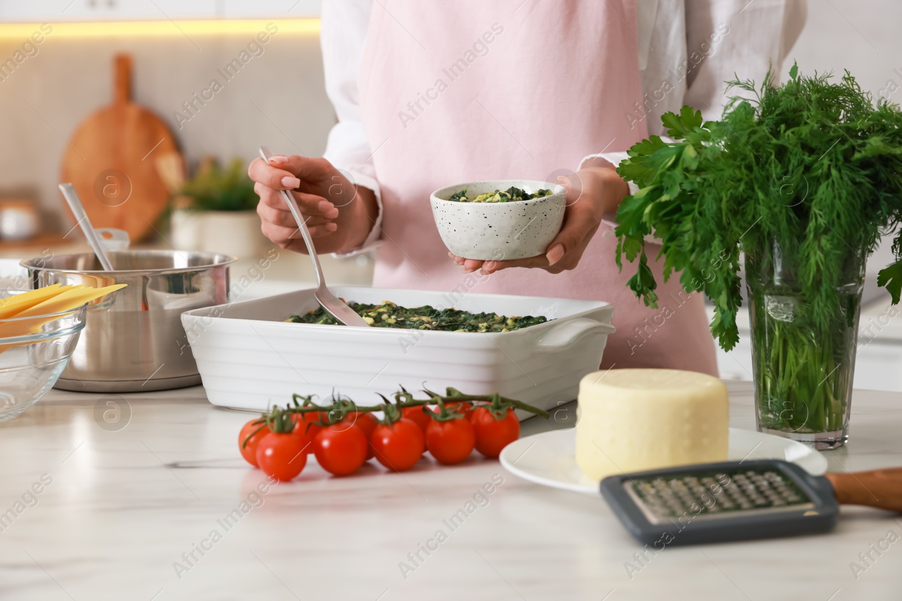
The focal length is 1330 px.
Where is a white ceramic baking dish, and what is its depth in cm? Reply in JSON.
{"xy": [394, 355], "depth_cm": 100.5}
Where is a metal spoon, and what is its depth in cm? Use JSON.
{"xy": [321, 286], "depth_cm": 116.8}
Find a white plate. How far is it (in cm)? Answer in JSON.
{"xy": [569, 477], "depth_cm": 86.3}
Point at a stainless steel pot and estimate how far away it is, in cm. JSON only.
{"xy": [137, 315], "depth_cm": 110.9}
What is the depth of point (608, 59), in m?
1.277
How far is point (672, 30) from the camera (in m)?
1.285
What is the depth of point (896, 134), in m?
0.885
